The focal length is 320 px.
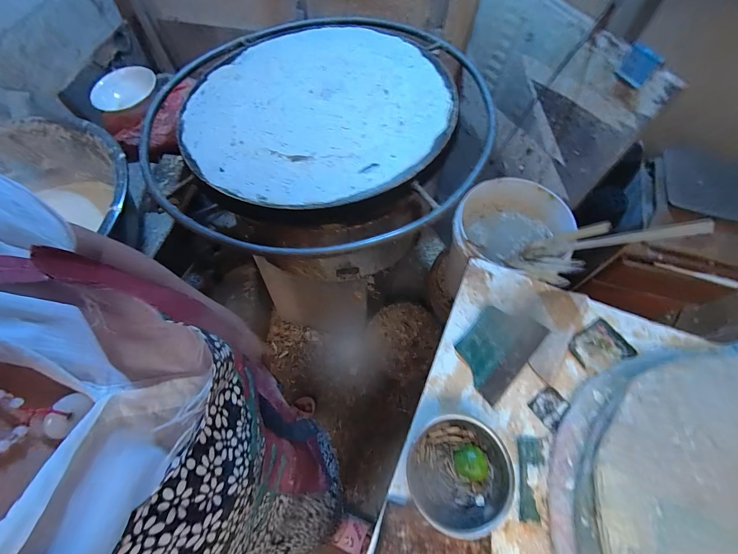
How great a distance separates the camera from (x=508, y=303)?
0.705 m

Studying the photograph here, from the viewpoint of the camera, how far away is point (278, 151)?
2.245 feet

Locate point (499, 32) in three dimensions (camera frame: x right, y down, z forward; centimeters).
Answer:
(37.0, -69.1, 91.2)

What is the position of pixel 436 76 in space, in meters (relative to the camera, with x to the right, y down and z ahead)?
(0.163, -0.482, 0.777)

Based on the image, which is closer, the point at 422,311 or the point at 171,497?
the point at 171,497

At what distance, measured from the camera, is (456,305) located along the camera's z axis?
0.702 m

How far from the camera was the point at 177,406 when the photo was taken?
239mm

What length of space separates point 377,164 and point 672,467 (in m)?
0.719

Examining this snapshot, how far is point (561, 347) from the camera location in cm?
65.3

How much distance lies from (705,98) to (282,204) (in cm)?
137.0

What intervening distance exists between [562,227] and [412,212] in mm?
447

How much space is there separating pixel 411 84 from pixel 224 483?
842mm

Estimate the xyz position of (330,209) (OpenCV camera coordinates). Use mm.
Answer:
(-75, -130, 624)

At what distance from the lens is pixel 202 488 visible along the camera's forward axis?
0.212 m

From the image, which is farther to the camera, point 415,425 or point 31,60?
point 31,60

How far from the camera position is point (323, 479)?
0.581m

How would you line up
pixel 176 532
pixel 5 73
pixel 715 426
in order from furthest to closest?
pixel 5 73 → pixel 715 426 → pixel 176 532

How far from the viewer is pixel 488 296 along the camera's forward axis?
0.712 m

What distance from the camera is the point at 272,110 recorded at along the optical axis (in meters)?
0.753

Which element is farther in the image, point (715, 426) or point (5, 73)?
point (5, 73)

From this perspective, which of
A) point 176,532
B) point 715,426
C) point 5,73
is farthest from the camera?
point 5,73

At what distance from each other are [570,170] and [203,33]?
1351 millimetres

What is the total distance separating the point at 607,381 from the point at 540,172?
60.5 centimetres
